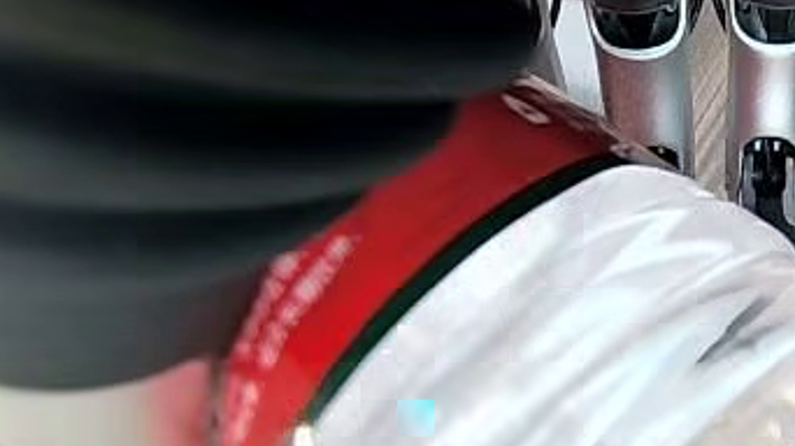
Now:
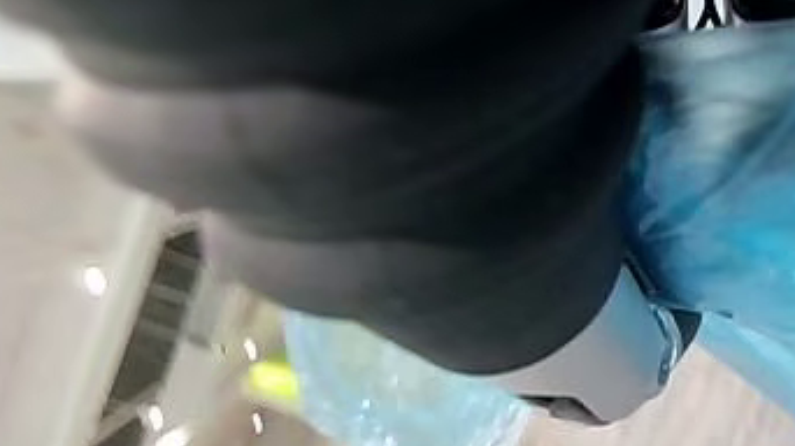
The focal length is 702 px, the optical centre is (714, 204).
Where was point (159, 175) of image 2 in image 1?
moved
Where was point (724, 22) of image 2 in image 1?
moved
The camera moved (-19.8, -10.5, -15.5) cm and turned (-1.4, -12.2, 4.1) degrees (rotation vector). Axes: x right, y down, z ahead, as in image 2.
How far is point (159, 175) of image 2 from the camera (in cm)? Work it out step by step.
Same point in image 1: it moved, so can't triangulate
Depth by eye ≈ 5.5 cm
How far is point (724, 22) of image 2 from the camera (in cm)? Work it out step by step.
Same point in image 1: it moved, so can't triangulate
Depth by eye ≈ 10.8 cm
